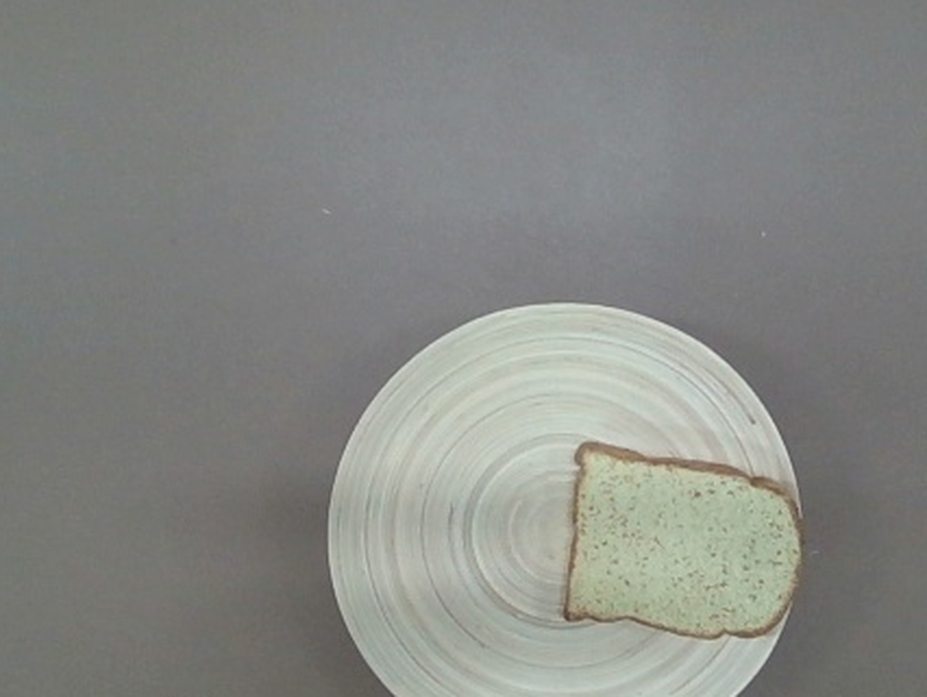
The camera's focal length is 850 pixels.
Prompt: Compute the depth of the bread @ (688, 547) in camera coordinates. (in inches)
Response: 20 inches

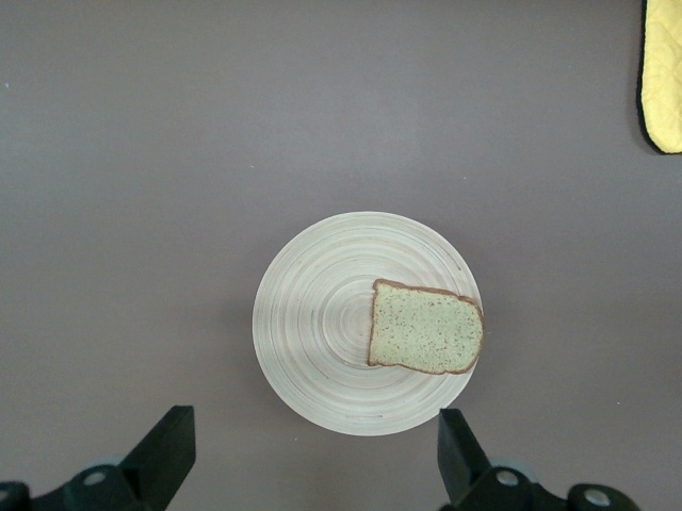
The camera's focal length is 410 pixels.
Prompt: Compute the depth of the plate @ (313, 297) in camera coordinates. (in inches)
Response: 22 inches

